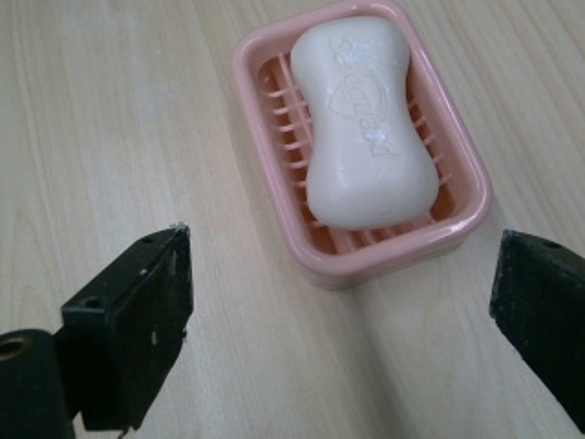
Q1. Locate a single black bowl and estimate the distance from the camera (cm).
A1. No single black bowl visible.

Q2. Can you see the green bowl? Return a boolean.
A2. False

Q3. For this image, determine the depth of the pink slatted soap dish at pixel [463, 216]. (Unit: cm) Leave out the unit.
A3. 14.8

